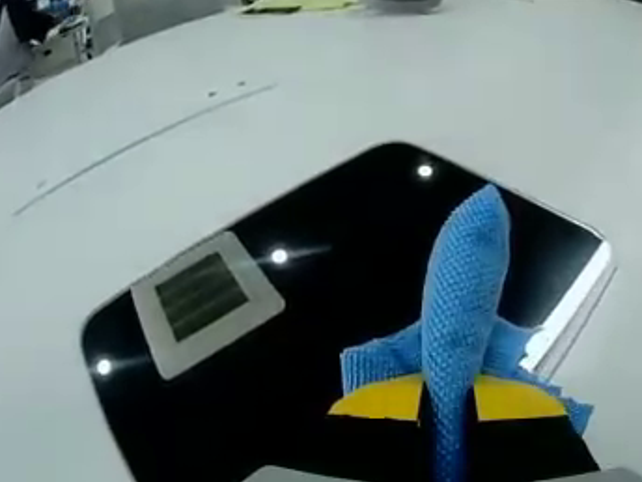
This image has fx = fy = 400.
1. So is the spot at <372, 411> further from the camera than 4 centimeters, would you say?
Yes
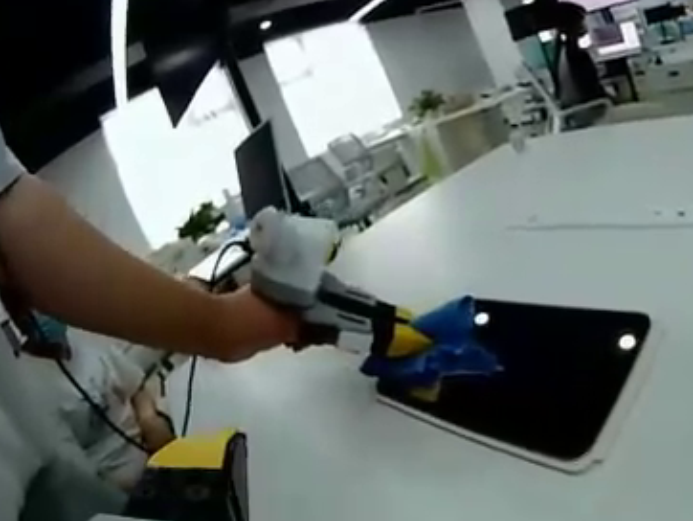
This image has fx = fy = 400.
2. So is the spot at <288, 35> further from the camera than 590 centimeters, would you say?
No
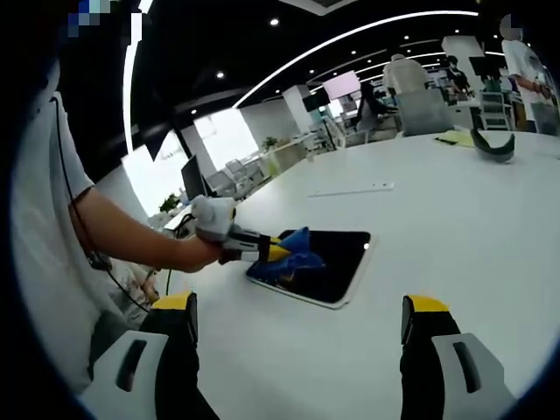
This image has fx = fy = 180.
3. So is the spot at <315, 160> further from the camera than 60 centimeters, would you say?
Yes
